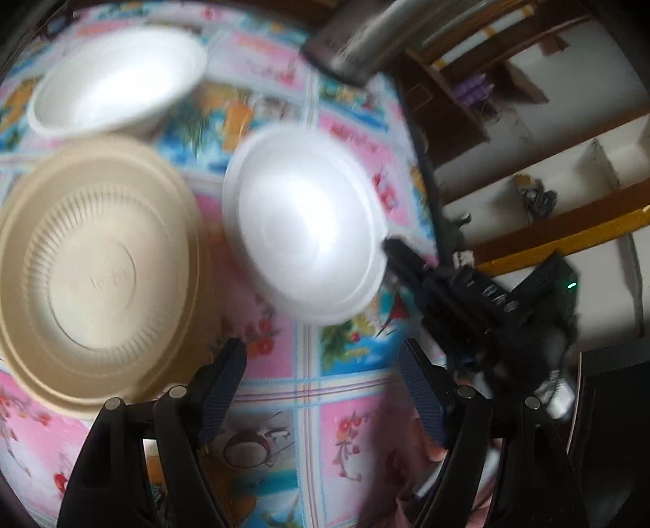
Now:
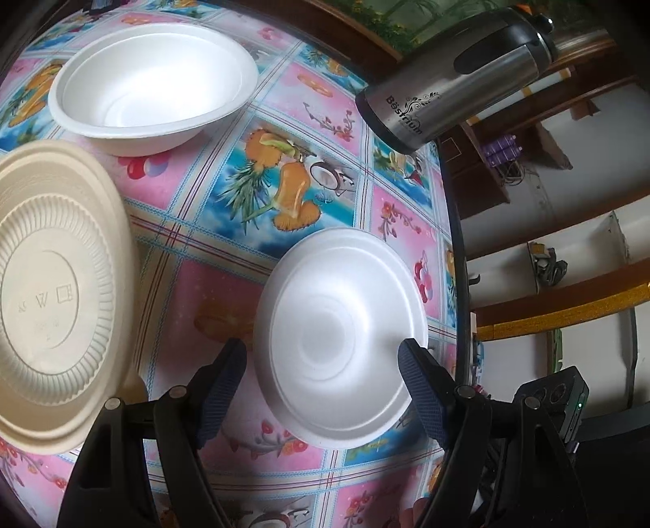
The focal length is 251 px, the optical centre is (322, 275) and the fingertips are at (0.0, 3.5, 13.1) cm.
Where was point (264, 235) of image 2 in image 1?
[212, 156]
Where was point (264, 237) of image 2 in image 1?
[212, 158]
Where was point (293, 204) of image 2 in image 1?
[239, 131]
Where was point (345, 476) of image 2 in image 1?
[325, 389]
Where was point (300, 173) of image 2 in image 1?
[243, 108]
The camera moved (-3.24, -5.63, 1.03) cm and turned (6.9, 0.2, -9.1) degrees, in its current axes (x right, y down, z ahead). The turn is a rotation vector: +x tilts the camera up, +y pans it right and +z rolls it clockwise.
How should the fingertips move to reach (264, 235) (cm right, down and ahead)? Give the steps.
Same point in image 1: (212, 156)
Lens distortion: too large to triangulate
Estimated depth ≈ 16.7 cm
Right of the camera = (x − centre x) × depth / focal length = (264 − 322) × 16.7 / 251 = -3.9 cm
Down from the camera = (y − centre y) × depth / focal length = (235 − 275) × 16.7 / 251 = -2.7 cm
From the fingertips = (right, down, depth) − fingertips = (-3.9, -2.7, 16.7) − (0.0, 3.5, 13.1) = (-3.9, -6.2, 3.6) cm
Between the fingers? no
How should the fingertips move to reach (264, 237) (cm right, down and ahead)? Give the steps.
Same point in image 1: (212, 158)
Lens distortion: too large to triangulate
Estimated depth ≈ 16.7 cm
Right of the camera = (x − centre x) × depth / focal length = (264 − 322) × 16.7 / 251 = -3.9 cm
Down from the camera = (y − centre y) × depth / focal length = (237 − 275) × 16.7 / 251 = -2.5 cm
From the fingertips = (right, down, depth) − fingertips = (-3.9, -2.5, 16.7) − (0.0, 3.5, 13.1) = (-3.9, -6.0, 3.6) cm
Between the fingers? no
